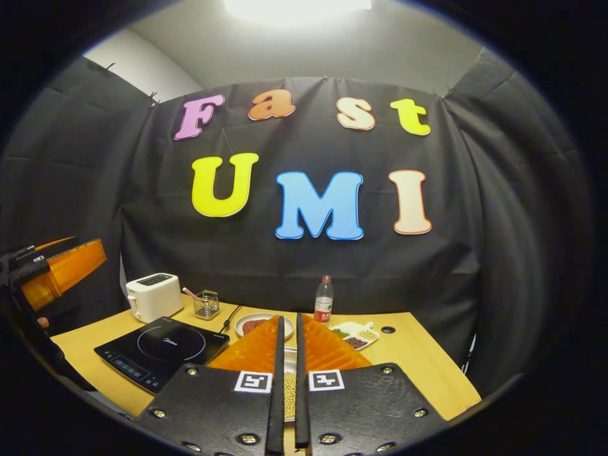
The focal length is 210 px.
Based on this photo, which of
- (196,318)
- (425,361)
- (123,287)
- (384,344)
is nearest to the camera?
(425,361)

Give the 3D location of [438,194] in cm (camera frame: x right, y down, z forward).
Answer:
(59.3, -16.7, 73.7)

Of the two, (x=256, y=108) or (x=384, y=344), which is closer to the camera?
(x=384, y=344)

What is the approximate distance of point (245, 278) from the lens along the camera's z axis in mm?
788

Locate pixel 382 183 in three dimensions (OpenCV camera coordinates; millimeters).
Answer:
(322, -204, 770)

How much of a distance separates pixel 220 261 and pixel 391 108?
1172 millimetres

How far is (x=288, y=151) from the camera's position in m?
0.82

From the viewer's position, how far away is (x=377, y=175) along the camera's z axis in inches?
30.50

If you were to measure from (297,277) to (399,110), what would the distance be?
1.04 meters

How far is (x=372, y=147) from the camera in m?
0.79

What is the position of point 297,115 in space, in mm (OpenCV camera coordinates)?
(-17, -604, 826)

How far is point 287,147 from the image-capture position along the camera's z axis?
818 mm

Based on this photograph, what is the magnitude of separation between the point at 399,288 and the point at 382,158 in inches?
24.18

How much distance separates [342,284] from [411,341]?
37.2 centimetres

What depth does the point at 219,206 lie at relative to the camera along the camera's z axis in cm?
80.6

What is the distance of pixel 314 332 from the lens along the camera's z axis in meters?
0.11

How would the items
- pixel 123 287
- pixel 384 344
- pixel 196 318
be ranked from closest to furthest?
pixel 384 344, pixel 196 318, pixel 123 287

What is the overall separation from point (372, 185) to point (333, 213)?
0.683ft

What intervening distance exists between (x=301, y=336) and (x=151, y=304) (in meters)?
0.66

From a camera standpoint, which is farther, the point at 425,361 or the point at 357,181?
the point at 357,181

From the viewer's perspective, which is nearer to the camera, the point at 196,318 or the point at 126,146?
the point at 196,318

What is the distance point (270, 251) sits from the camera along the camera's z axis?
78.9 cm

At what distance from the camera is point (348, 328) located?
61.0 cm
